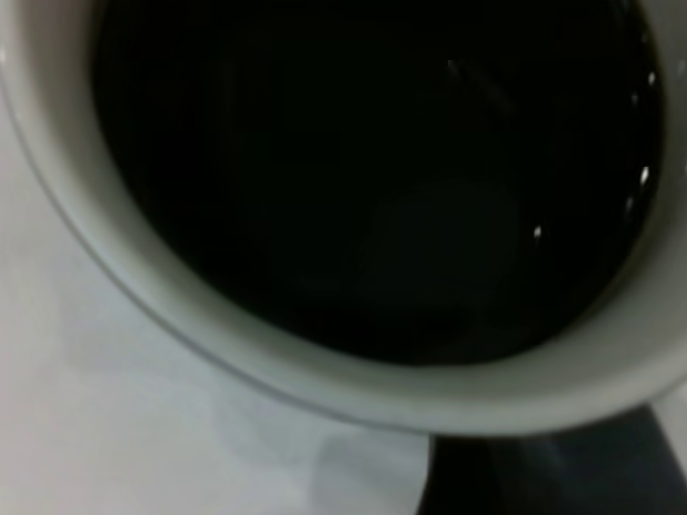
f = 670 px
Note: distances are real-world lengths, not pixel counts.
Input: How far would I have to move to get from pixel (x=9, y=408) to pixel (x=157, y=358) in a straight line?
Output: 3.3 centimetres
Input: Measure pixel (x=242, y=485) to pixel (x=46, y=289), straight line.
Output: 6.3 centimetres
Input: How far is pixel (x=46, y=289) from where the picture was taken?
Output: 15.1 centimetres
Input: How far does the camera sit from pixel (x=242, y=485)?
Output: 15.5 centimetres
Input: What's the distance to pixel (x=410, y=476) from the camera position?
Output: 16.1 centimetres
Input: Compute the depth of pixel (x=47, y=453) in camera coordinates.
Output: 15.0 centimetres
Input: What's the 3D distance pixel (x=13, y=462) to pixel (x=47, y=453)?
Output: 0.7 centimetres
